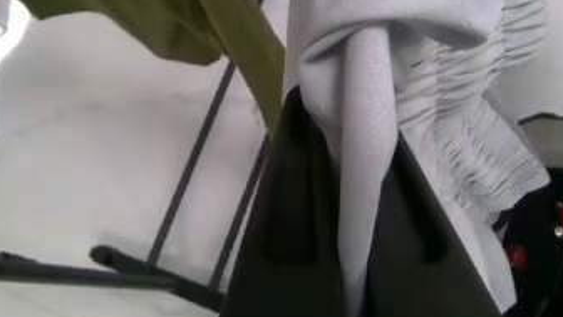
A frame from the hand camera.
range to point (x=34, y=203) (m): 1.25
range point (x=158, y=143) to point (x=34, y=203) (m): 0.32
point (x=228, y=239) vs point (x=22, y=42) nearer camera: point (x=228, y=239)
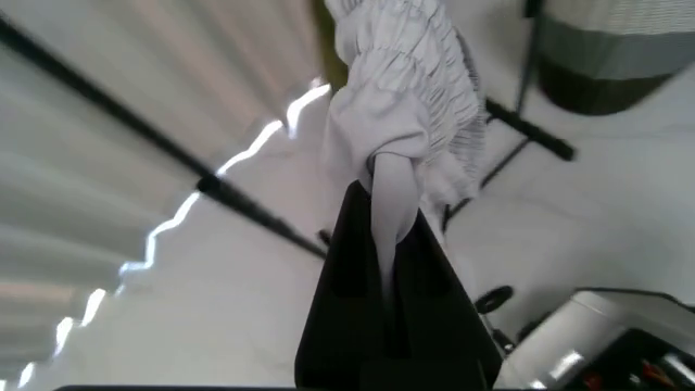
range to point (x=180, y=102) (m): 1.16
range point (x=637, y=79) to point (x=84, y=148) (m): 1.57
point (x=507, y=89) vs point (x=658, y=215) nearer camera: point (x=658, y=215)
